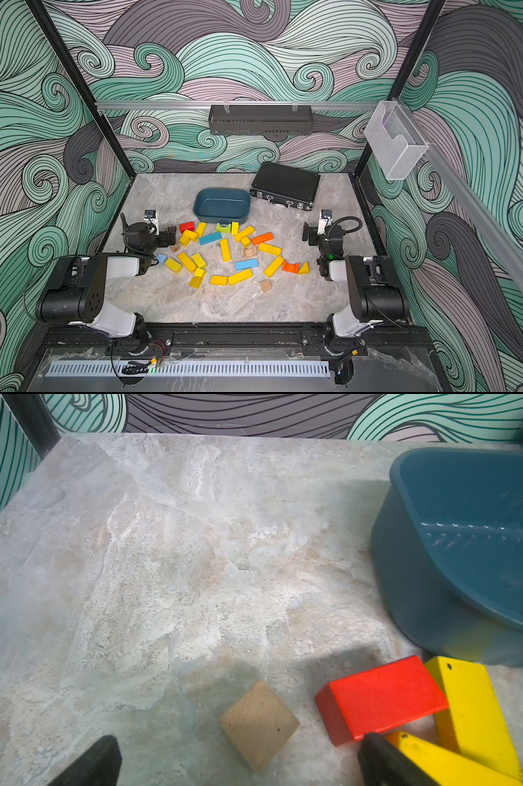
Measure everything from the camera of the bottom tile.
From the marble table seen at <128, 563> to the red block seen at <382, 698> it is 20.0 centimetres.
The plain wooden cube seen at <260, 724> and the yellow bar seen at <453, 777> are 8.8 centimetres apart.
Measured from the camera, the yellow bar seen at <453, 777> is 10.8 centimetres away.
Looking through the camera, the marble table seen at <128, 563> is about 20.6 centimetres away.
